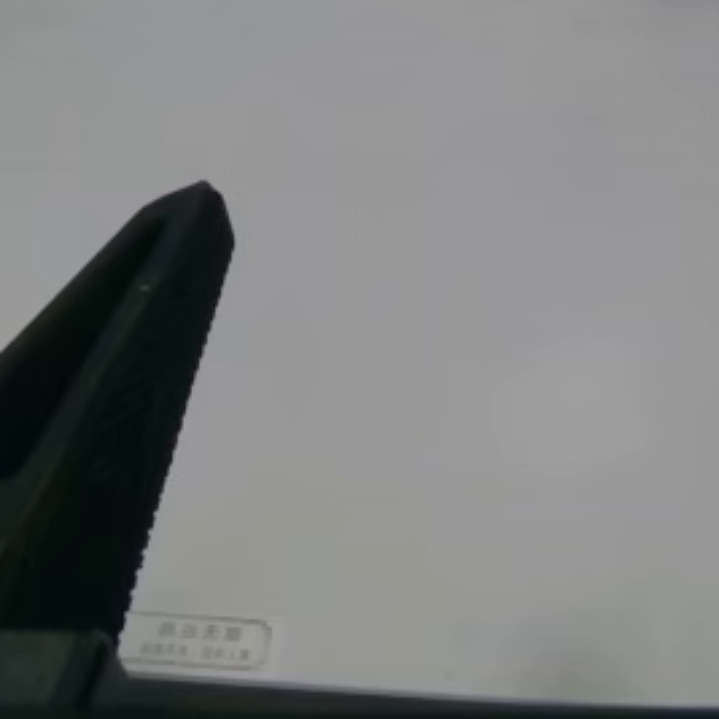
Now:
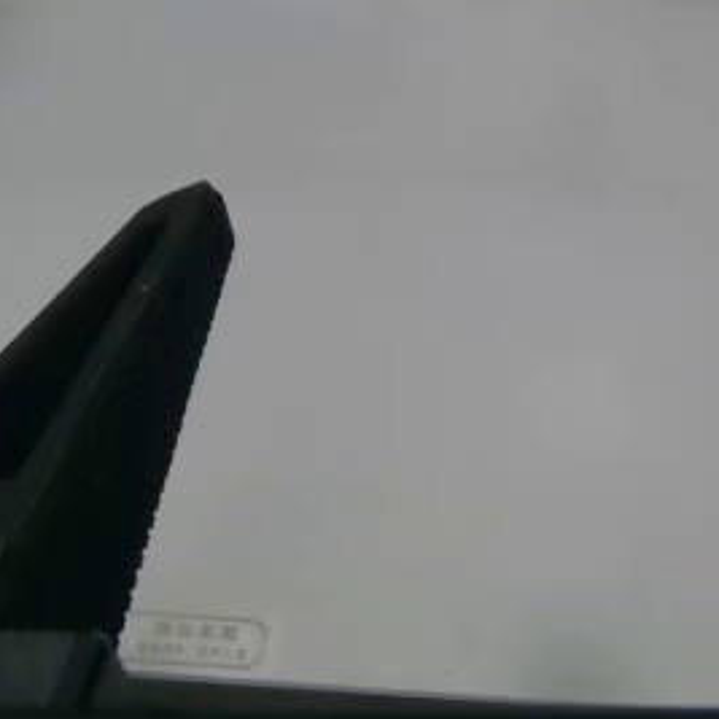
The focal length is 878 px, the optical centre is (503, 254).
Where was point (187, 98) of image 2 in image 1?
[188, 99]
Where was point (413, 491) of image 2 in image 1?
[414, 492]
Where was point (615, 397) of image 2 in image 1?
[615, 398]
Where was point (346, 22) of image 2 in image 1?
[346, 24]
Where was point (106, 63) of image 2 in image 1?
[107, 64]
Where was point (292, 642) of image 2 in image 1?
[294, 642]
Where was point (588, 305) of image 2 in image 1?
[588, 307]
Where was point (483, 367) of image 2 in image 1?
[484, 369]
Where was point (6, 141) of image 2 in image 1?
[8, 142]
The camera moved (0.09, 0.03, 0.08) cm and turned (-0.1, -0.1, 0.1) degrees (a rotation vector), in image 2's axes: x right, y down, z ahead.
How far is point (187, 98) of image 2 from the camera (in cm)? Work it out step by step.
In image 1: (188, 99)
Lens distortion: small
With the camera's turn undone = (188, 99) rotated by (0.1, 0.1, -0.1) degrees = (189, 98)
Disparity in x = 189 − 187 = 2 px, too small to triangulate
Depth ≈ 36.8 cm
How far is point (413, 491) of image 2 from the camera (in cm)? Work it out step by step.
In image 1: (414, 492)
Lens distortion: small
With the camera's turn undone = (414, 492) rotated by (0.1, 0.1, -0.1) degrees = (416, 490)
Disparity in x = 416 − 413 = 3 px, too small to triangulate
Depth ≈ 24.2 cm
